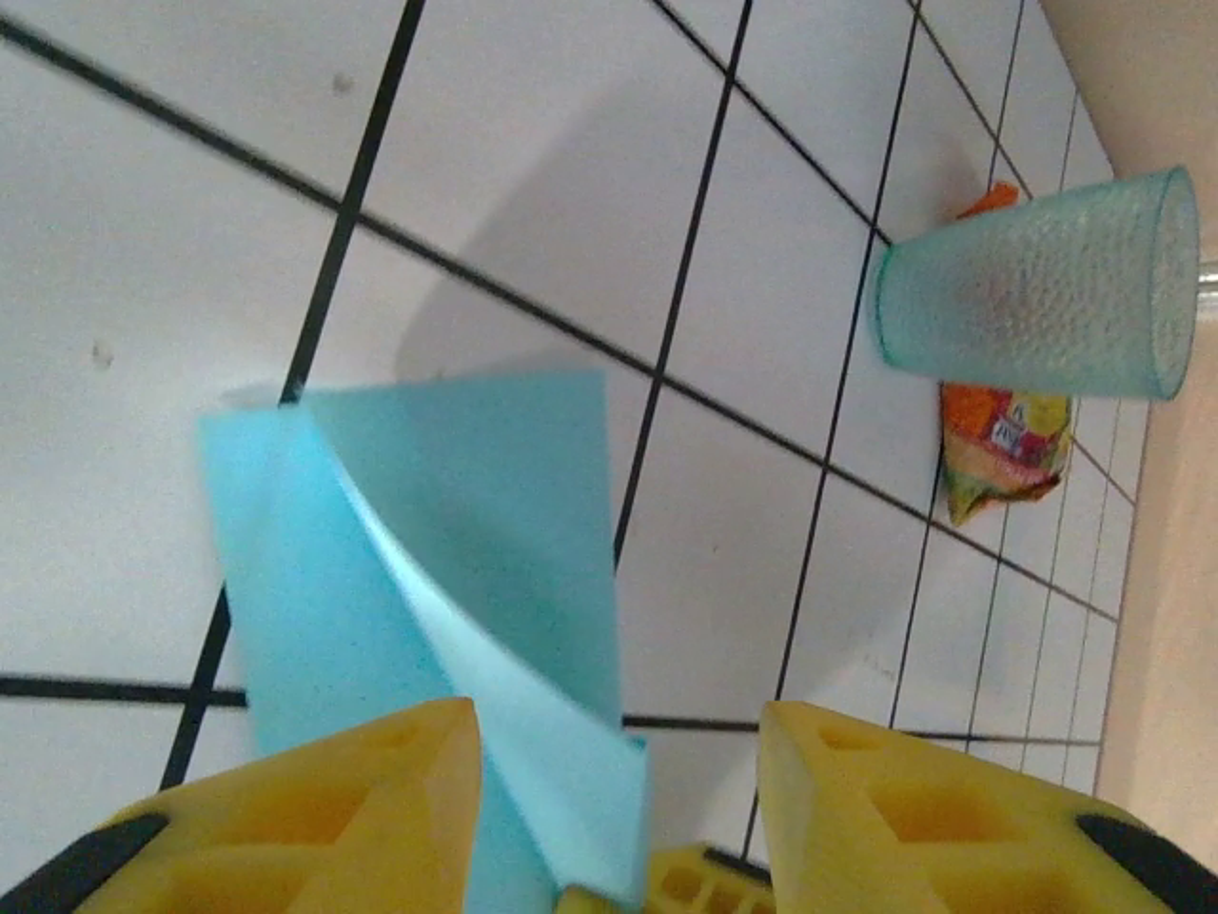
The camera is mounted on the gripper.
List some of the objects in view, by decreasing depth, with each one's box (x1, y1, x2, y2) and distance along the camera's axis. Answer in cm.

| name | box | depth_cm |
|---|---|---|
| orange snack packet | [940, 183, 1071, 526] | 34.8 |
| teal plastic cup | [870, 168, 1199, 400] | 23.9 |
| light blue folded paper | [204, 371, 649, 914] | 16.2 |

